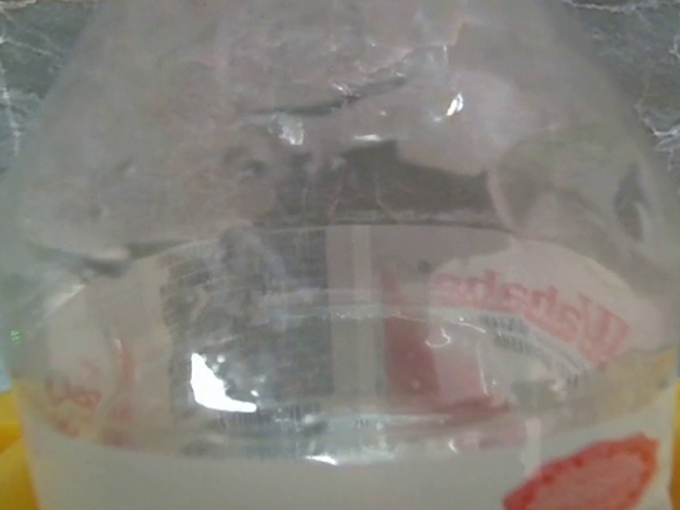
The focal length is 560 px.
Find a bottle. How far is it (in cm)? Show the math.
Position in the image: (334, 229)
Opposite edges: (3, 183), (669, 183)
Span in pixels = 669 − 3 = 666 px
True span ≈ 11.5 cm
Distance = focal length × true span ÷ span in pixels = 560 × 11.5 ÷ 666 = 9.7 cm
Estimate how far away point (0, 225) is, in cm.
9.5
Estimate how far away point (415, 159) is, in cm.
9.3
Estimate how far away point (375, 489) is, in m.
0.044
